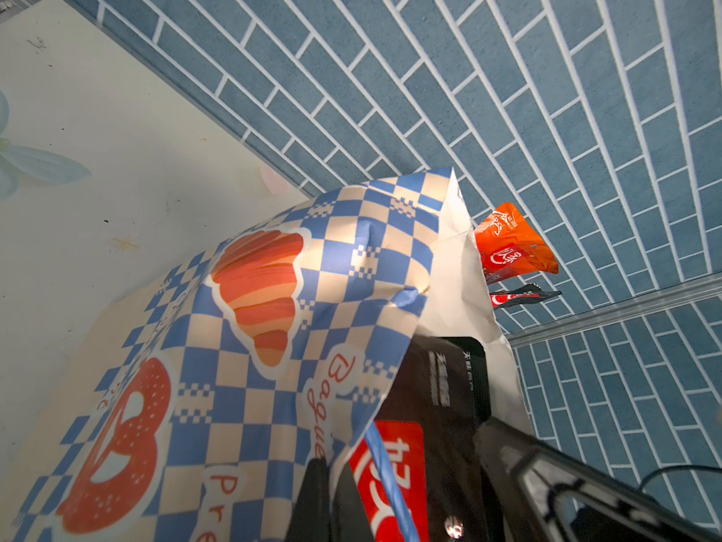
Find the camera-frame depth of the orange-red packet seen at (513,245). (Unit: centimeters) 44.1 cm
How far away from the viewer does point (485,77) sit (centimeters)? 44.7 cm
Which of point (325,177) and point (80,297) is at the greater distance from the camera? Point (325,177)
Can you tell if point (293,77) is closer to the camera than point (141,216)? No
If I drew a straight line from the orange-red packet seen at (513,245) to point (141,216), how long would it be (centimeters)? 46.6 cm
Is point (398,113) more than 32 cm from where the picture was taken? Yes
